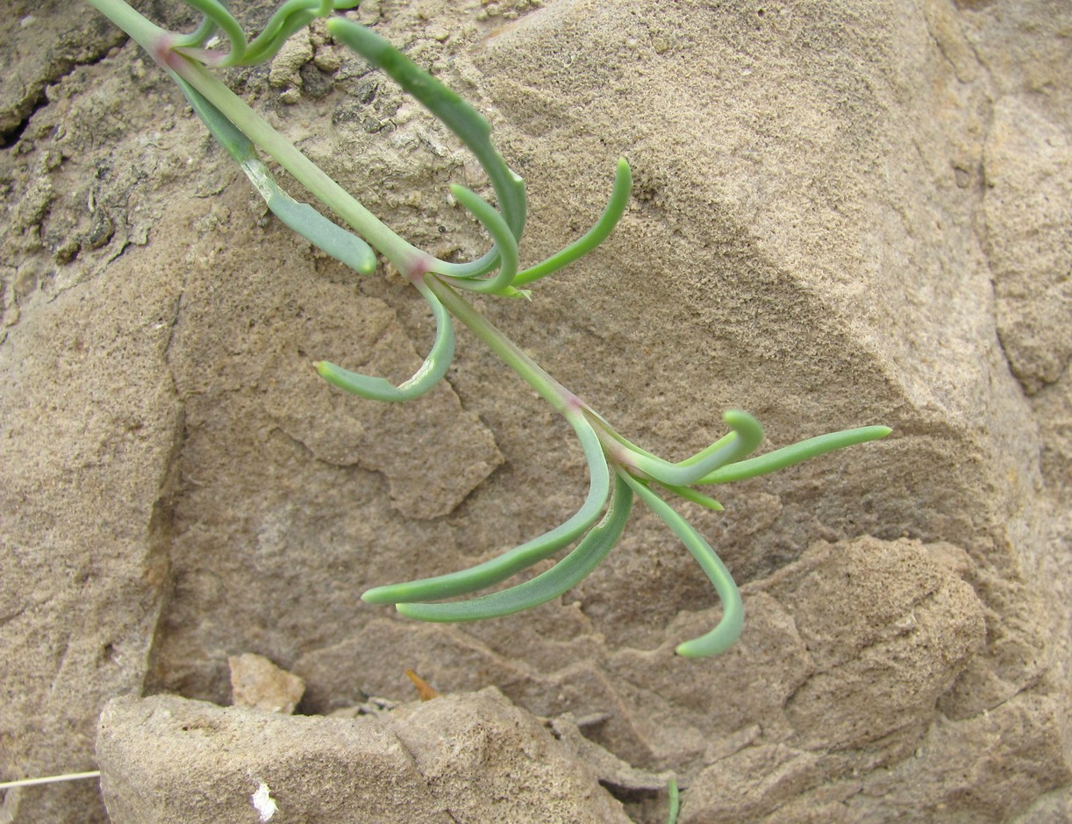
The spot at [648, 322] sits 8.6 inches from the camera.
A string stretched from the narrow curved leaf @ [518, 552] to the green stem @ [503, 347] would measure 1.5 inches.
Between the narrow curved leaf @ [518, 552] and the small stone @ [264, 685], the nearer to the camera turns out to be the narrow curved leaf.
